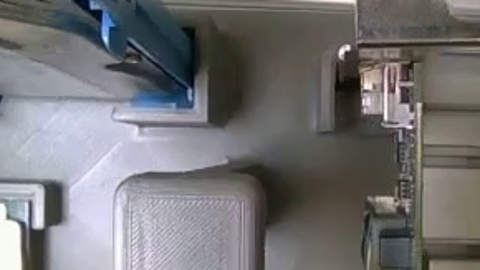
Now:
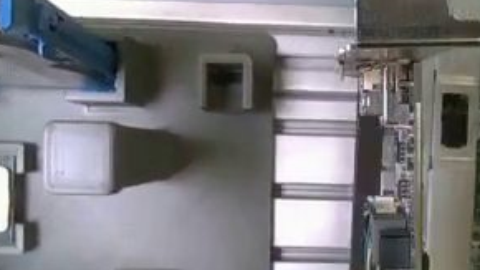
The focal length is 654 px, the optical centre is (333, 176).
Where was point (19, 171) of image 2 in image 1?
[36, 226]
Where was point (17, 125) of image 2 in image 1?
[33, 155]
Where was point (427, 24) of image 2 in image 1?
moved
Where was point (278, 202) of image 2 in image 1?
hidden
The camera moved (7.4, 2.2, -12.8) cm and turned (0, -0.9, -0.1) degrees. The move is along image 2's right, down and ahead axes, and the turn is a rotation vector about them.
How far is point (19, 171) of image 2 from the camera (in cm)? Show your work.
In image 1: (36, 226)
Lens distortion: small
With the camera's turn undone = (36, 226) rotated by (0, 0.9, 0.1) degrees = (48, 225)
Parallax in y = 225 - 171 = 54 px
Pixels from centre = 225 - 176 = 49 px
Depth = (focal length * move down - pixels from centre * move ahead) / parallax = (654 * 2.2 - 49 * (-12.8)) / 54 = (1438.8 - (-627.2)) / 54 = 2066 / 54 = 38.3 cm
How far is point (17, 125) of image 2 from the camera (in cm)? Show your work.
In image 1: (33, 155)
Lens distortion: small
With the camera's turn undone = (33, 155) rotated by (0, 0.9, 0.1) degrees = (45, 155)
Parallax in y = 155 - 125 = 30 px
Pixels from centre = 155 - 176 = -21 px
Depth = (focal length * move down - pixels from centre * move ahead) / parallax = (654 * 2.2 - (-21) * (-12.8)) / 30 = (1438.8 - 268.8) / 30 = 1170 / 30 = 39.0 cm
